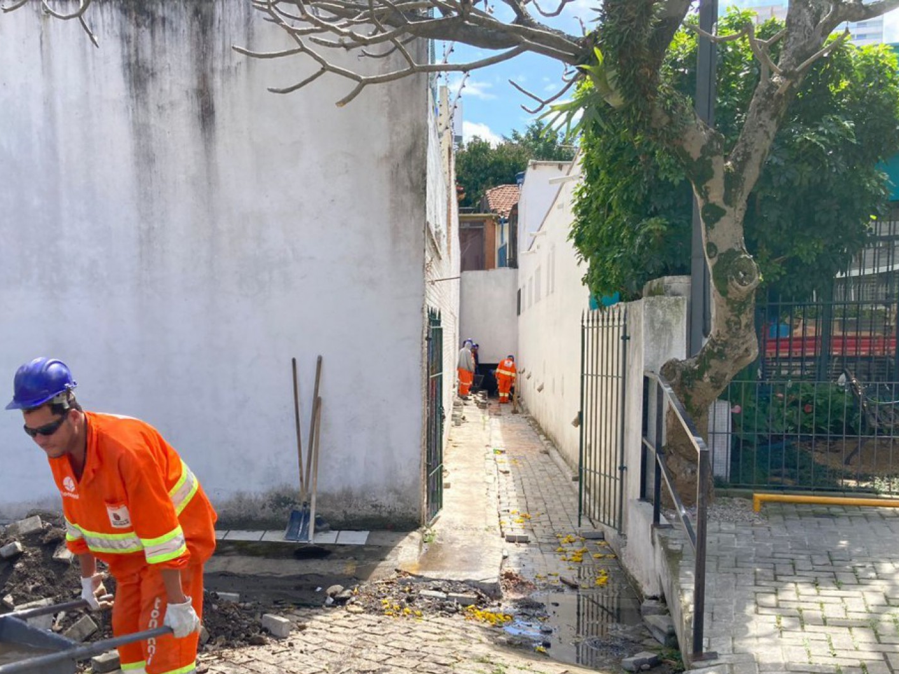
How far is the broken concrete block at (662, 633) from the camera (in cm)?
597.3
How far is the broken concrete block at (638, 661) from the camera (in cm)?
545.3
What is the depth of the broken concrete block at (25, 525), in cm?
652.7
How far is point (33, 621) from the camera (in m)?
5.699
